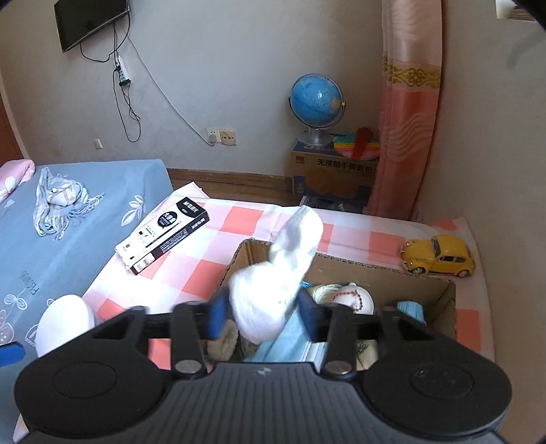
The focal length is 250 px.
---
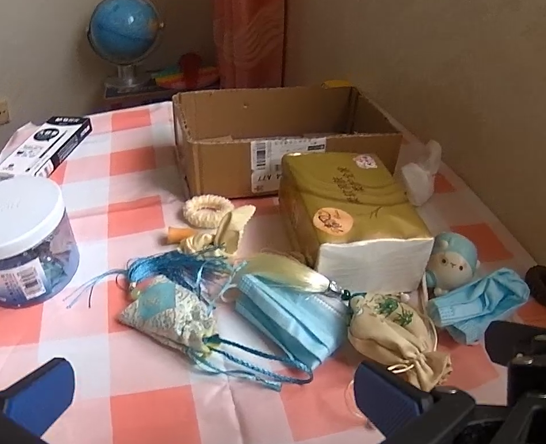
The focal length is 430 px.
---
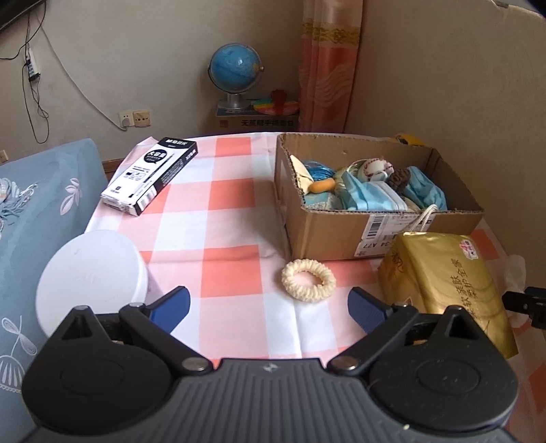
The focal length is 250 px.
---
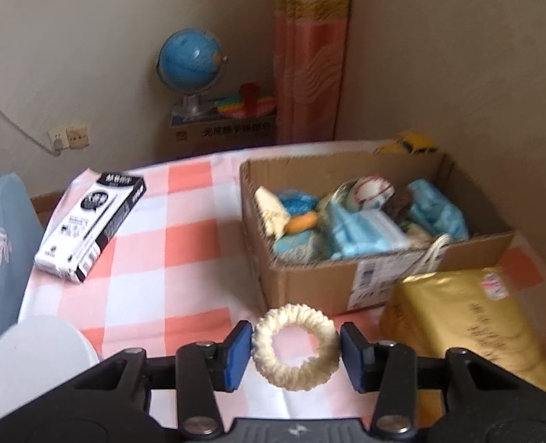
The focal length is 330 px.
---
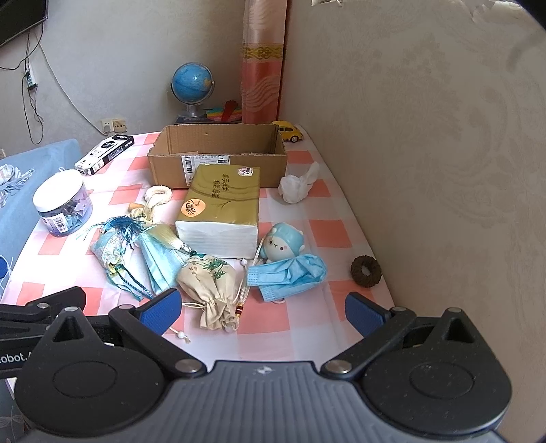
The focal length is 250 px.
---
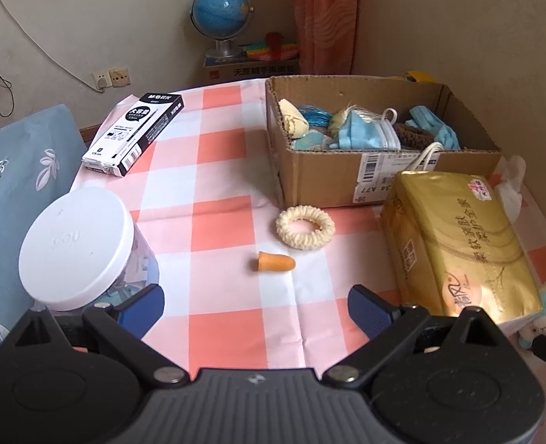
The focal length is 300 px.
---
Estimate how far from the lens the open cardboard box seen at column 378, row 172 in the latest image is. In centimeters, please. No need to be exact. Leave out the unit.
23
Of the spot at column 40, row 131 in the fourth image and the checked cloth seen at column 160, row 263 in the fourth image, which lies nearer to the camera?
checked cloth seen at column 160, row 263 in the fourth image
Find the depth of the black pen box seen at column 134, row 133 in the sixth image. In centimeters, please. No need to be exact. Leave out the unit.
33
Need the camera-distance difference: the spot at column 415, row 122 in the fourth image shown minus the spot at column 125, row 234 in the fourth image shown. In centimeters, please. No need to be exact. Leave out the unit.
22
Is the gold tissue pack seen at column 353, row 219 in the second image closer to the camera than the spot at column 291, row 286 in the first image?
No
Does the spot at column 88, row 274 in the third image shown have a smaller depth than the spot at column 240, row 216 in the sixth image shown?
Yes
